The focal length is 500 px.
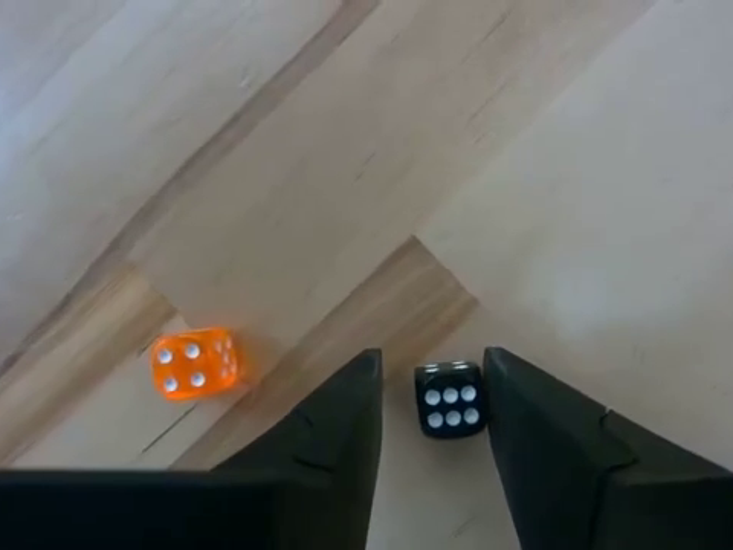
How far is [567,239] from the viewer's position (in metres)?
0.110

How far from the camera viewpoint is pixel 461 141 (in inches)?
4.44

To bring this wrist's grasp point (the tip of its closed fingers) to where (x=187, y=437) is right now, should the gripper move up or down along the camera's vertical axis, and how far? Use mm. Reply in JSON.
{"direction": "down", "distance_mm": 18}

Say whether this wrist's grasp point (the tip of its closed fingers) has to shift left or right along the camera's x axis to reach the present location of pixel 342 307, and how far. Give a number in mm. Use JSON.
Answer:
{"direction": "left", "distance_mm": 21}

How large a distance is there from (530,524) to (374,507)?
0.044 meters

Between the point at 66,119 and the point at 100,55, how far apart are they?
17 millimetres

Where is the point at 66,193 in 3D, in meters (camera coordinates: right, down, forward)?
(-0.072, -0.020, 0.122)

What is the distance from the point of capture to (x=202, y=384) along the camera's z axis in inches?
4.11

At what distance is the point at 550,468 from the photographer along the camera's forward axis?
2.81 inches

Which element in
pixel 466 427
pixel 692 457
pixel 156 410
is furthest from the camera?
pixel 156 410

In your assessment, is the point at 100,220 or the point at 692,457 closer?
the point at 692,457

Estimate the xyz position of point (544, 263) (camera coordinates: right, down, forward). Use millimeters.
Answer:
(40, -3, 110)

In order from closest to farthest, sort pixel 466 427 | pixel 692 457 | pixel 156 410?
pixel 692 457
pixel 466 427
pixel 156 410

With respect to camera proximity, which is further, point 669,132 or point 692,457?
point 669,132

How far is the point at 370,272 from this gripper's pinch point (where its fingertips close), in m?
0.026

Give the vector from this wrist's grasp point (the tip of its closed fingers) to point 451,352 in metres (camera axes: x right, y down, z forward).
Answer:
(0.004, -0.002, 0.003)

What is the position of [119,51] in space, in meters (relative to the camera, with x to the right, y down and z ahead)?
(-0.059, -0.054, 0.121)

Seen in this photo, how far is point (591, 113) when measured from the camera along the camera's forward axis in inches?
4.33

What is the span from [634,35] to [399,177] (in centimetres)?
6.3

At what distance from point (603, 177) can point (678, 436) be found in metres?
0.061

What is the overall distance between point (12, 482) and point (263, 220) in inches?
3.36

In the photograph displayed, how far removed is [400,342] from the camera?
0.113 meters

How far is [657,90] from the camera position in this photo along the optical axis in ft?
0.357

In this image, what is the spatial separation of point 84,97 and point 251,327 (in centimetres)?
6.9

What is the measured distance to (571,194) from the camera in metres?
0.110

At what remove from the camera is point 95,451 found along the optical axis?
12.0 centimetres
